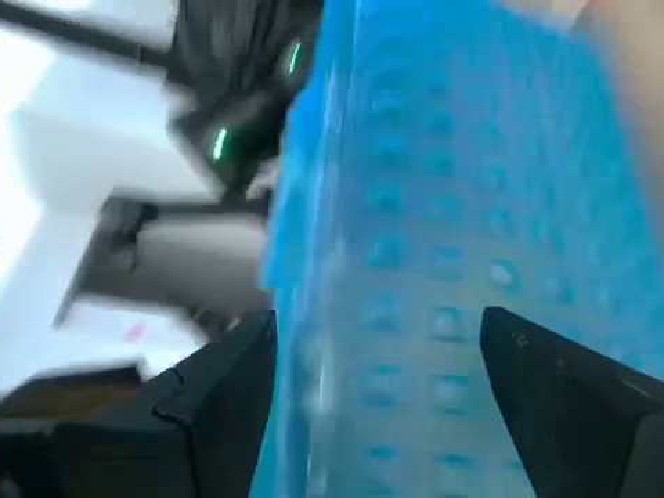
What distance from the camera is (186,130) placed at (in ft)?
0.89

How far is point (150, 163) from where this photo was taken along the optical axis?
2.13 metres

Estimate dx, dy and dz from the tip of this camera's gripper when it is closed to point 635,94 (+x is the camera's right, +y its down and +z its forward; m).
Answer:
(0.140, -0.097, 0.112)

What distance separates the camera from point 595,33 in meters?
0.26

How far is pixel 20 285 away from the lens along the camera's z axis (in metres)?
2.19

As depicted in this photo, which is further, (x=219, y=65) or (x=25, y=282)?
(x=25, y=282)

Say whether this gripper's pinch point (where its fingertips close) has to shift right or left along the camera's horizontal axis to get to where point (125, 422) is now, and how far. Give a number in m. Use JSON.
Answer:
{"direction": "left", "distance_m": 0.039}

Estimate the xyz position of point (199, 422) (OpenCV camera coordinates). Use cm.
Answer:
(-1.8, 2.4, 6.2)

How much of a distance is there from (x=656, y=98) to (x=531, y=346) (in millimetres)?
196

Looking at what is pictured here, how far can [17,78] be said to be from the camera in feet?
6.44

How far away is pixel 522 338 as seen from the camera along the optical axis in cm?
8.5

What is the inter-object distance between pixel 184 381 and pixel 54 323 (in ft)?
8.19

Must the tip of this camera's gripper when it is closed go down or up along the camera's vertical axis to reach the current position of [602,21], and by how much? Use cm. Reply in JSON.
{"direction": "up", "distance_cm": 15.2}

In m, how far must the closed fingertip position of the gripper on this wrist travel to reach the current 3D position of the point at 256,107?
0.21

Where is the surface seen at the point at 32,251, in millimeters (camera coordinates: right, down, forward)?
(-1498, 10, 2260)

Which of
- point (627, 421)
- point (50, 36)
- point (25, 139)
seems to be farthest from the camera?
point (25, 139)

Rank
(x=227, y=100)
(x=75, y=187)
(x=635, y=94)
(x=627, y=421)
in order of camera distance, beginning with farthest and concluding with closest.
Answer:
(x=75, y=187)
(x=227, y=100)
(x=635, y=94)
(x=627, y=421)

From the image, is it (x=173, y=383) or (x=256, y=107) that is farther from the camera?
(x=256, y=107)

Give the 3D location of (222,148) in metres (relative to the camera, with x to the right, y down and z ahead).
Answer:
(-0.065, -0.060, 0.269)

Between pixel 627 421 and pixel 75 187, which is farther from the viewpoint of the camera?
pixel 75 187

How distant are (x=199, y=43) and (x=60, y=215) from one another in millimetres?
2495

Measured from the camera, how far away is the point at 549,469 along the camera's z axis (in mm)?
77

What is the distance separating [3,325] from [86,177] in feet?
2.58

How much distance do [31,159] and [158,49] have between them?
1966 millimetres

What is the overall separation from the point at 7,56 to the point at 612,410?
254.9 centimetres

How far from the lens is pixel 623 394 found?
0.204 ft

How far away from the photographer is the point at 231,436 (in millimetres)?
74
